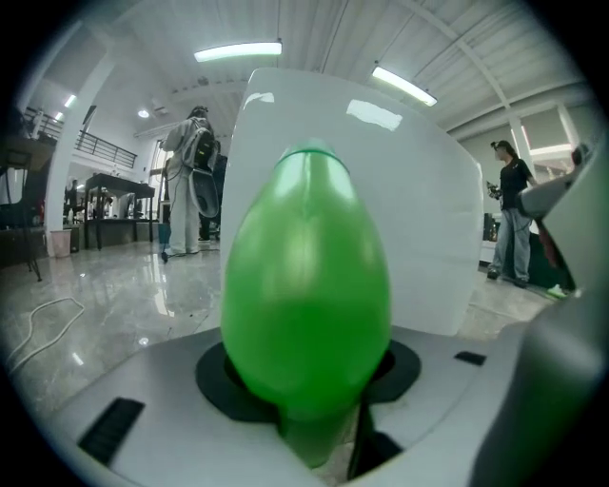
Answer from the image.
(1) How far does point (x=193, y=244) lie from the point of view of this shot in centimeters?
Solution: 119.6 centimeters
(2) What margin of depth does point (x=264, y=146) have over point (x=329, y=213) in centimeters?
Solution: 12.4 centimeters
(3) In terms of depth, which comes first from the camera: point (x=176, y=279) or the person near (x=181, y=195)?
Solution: point (x=176, y=279)
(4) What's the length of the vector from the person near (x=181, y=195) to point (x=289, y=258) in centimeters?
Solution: 148.8 centimeters
